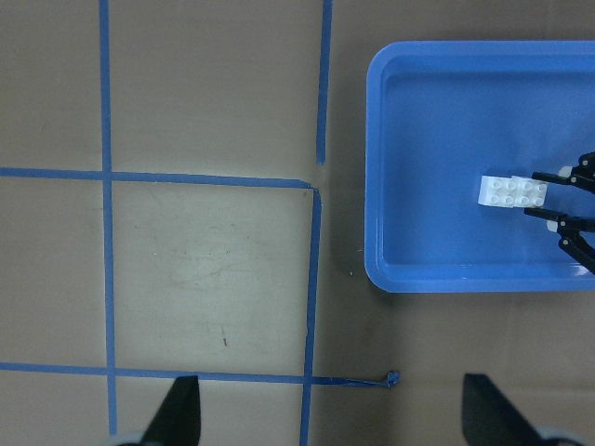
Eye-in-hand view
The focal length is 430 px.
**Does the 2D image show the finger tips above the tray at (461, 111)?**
No.

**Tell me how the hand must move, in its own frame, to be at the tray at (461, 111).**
Right by 6.5 in, up by 5.7 in, forward by 13.3 in.

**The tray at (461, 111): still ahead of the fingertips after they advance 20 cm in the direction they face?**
Yes.

